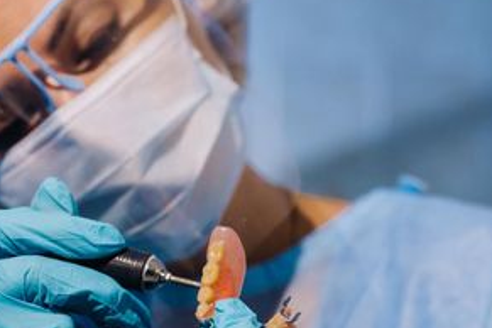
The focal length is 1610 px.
### Which is the far one, the denture model located at column 220, row 271 or the white face mask located at column 141, row 146?
A: the white face mask B: the denture model
A

